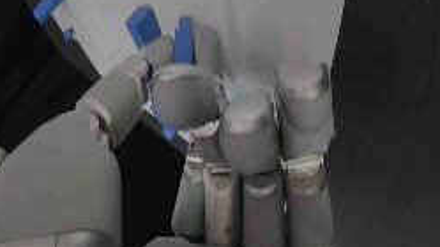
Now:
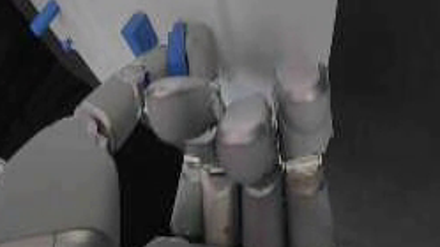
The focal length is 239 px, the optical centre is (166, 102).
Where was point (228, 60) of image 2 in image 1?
[232, 62]
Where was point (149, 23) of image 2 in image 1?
[154, 17]
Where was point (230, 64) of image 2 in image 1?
[233, 65]
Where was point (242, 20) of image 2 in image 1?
[248, 20]
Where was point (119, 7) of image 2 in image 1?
out of view
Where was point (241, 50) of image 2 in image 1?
[244, 50]
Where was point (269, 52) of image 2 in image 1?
[272, 53]
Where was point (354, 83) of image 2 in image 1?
[354, 91]
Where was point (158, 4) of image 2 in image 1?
out of view
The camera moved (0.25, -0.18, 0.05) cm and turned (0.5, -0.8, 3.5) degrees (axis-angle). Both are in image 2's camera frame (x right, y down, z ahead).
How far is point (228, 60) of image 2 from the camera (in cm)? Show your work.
Match in image 1: (232, 62)
Lens distortion: too large to triangulate
Depth ~ 13.1 cm
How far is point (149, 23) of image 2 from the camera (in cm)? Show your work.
Match in image 1: (154, 17)
Lens distortion: too large to triangulate
Depth ~ 15.0 cm
